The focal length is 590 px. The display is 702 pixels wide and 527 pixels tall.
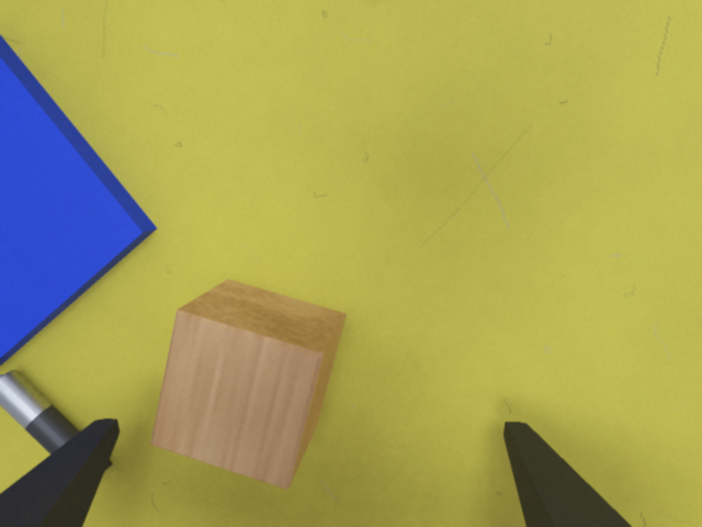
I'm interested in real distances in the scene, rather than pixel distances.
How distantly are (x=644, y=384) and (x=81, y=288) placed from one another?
0.538ft

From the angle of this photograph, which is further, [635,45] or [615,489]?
[615,489]

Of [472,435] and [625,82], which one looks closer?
[625,82]

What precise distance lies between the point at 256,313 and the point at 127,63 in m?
0.08

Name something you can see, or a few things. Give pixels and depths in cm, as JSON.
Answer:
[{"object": "battery", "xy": [35, 413], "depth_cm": 18.4}, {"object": "block", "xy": [247, 380], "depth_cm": 14.1}]

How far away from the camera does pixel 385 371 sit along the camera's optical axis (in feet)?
0.57

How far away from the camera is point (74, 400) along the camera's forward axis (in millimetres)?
192

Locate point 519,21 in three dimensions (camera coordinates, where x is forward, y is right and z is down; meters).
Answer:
(0.151, 0.043, -0.062)

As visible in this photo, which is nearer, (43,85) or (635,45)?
(635,45)

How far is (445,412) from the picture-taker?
174 millimetres

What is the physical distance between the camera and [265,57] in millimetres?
163

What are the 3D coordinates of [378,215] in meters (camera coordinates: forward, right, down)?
(0.166, 0.008, -0.013)

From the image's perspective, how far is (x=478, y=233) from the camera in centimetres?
16.3

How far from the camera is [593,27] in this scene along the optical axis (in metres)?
0.15

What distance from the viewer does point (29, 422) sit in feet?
0.60

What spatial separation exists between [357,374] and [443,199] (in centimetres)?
5.8

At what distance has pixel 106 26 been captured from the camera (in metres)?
0.17

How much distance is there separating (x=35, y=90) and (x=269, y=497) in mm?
141
